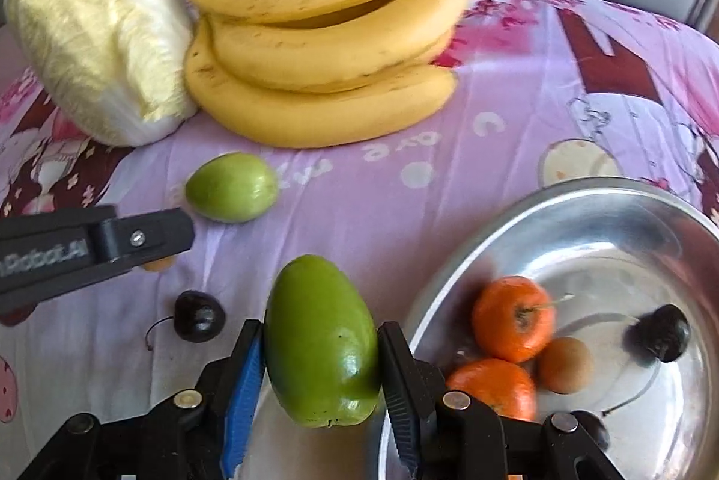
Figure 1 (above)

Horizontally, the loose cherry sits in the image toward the left.
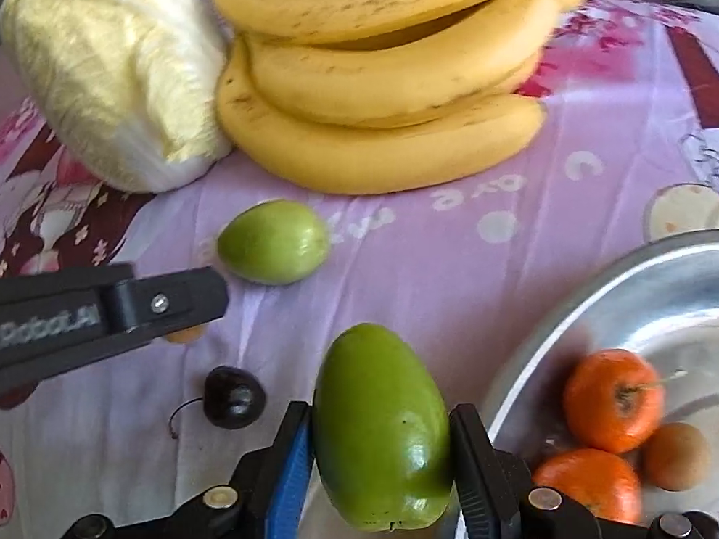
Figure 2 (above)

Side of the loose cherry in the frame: left.
